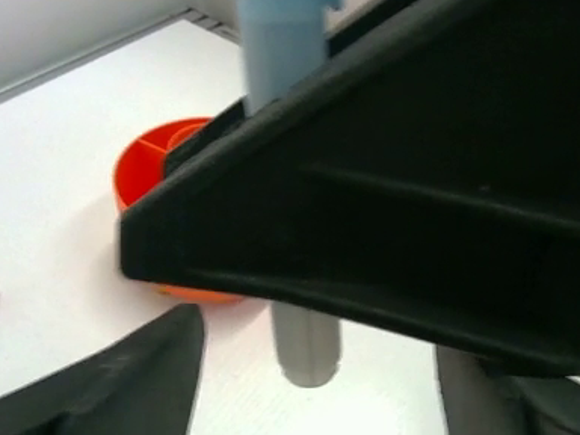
(1) Estimate depth: point (243, 262).
[1] 100mm
[2] 68mm
Solution: [1] 100mm
(2) Quick one: point (345, 337) nearer the lens than point (85, 404)?
[1] No
[2] Yes
Solution: [1] No
(3) What's the spatial distance between point (363, 352) and point (337, 156)?
[1] 106mm
[2] 207mm
[3] 406mm
Solution: [3] 406mm
(4) Judging by depth only, is point (464, 151) nearer to the viewer than point (363, 352)?
[1] Yes
[2] No
Solution: [1] Yes
(5) Are the camera and point (337, 156) separated by more than 220mm?
[1] Yes
[2] No
Solution: [2] No
(6) What's the straight distance from point (243, 262) over to point (345, 337)?
[1] 720mm
[2] 399mm
Solution: [2] 399mm
